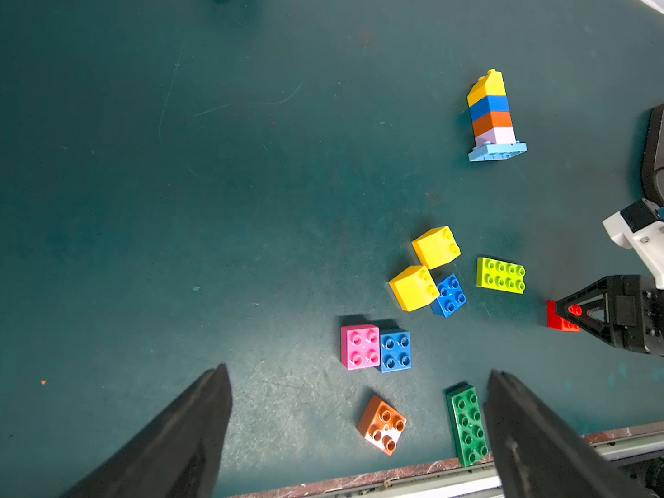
Estimate the camera's range to the pink brick near (359, 338).
[A] 12 centimeters
[B] 27 centimeters
[B] 27 centimeters

How big is the sideways gap from the hand to the blue brick near (449, 301), and which way?
[A] right 9 centimeters
[B] left 9 centimeters
[A] right 9 centimeters

How far is the orange brick near (380, 427) in front of your fingers, counting only the direction they point?
[A] 2 centimeters
[B] 10 centimeters
[C] 5 centimeters
[D] 3 centimeters
[B] 10 centimeters

What's the distance between the gripper's fingertips and the green brick near (464, 410)?
[A] 27 centimeters
[B] 52 centimeters
[C] 14 centimeters
[A] 27 centimeters

